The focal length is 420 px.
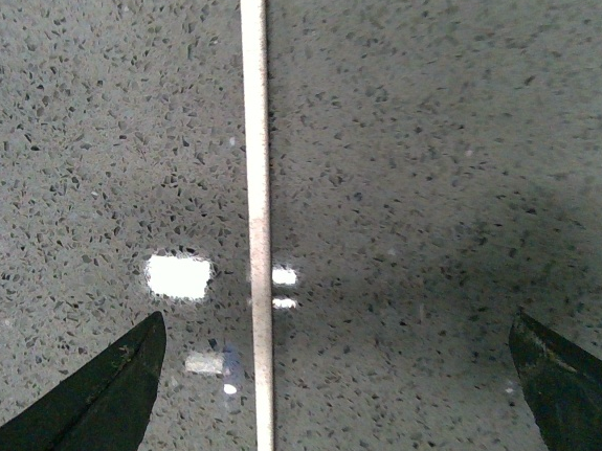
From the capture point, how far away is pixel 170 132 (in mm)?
138

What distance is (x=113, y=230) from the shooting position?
0.468 ft

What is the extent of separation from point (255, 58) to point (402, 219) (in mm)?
70

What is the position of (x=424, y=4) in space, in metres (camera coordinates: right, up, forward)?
(0.039, 0.069, 0.130)

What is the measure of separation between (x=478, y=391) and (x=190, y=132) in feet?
0.431

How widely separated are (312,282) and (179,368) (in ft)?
0.187

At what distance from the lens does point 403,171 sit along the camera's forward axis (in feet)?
0.445

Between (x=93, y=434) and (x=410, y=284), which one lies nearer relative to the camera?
(x=93, y=434)

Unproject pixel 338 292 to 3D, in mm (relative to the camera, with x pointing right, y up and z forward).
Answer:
(13, -23, 141)

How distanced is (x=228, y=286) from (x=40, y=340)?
73 millimetres

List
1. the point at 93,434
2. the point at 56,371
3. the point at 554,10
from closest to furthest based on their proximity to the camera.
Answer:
the point at 93,434
the point at 554,10
the point at 56,371

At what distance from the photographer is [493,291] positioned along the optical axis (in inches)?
5.43

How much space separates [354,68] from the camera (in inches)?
5.24

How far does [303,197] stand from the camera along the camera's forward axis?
0.138m

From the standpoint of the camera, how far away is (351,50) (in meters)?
0.133

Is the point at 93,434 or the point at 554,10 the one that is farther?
the point at 554,10

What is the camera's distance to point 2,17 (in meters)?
0.138

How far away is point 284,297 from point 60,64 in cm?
10.9

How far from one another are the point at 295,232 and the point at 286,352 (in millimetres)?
42

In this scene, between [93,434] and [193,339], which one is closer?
[93,434]

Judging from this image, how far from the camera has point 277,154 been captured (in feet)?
0.450

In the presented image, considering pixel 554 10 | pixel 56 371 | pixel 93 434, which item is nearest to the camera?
pixel 93 434

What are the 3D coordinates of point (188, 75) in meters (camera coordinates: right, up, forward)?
(-0.037, 0.049, 0.136)
